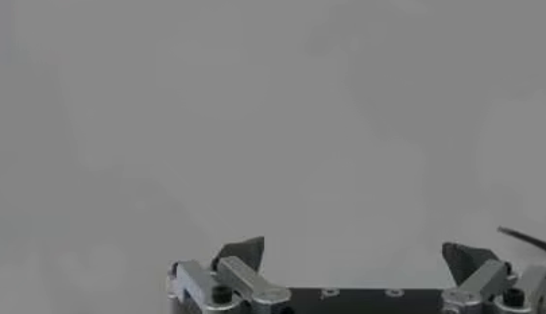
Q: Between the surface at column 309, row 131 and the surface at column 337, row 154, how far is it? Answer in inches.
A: Around 2.1 inches.
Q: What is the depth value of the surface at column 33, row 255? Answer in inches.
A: 27.6 inches.
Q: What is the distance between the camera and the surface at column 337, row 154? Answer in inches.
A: It's roughly 24.9 inches from the lens.
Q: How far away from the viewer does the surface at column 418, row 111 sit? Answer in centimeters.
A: 61.4 centimeters, roughly.
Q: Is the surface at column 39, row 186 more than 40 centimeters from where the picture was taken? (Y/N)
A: Y
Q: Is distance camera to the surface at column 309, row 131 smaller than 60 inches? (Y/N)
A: Y
